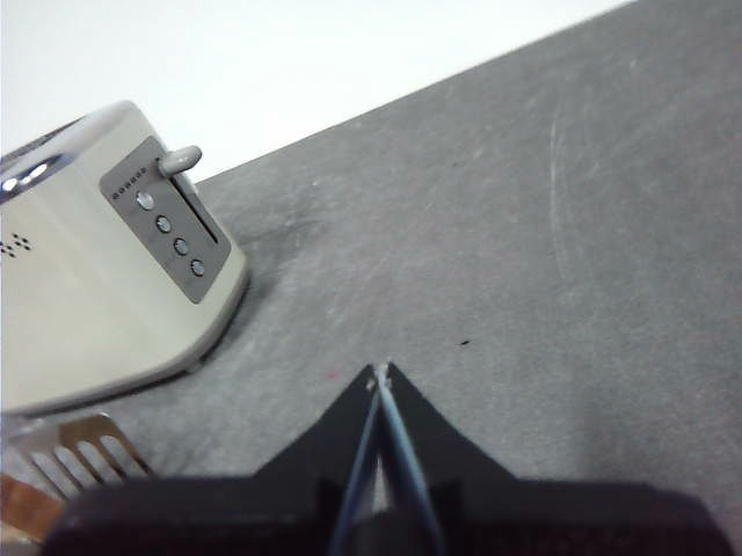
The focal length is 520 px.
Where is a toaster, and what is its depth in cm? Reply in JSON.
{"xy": [93, 278], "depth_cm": 34.4}
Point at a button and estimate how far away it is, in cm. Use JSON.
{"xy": [145, 200], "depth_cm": 37.0}
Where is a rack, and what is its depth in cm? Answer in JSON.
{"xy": [87, 458], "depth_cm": 34.3}
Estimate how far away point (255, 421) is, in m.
0.332
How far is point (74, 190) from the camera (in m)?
0.326
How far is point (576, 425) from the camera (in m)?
0.238
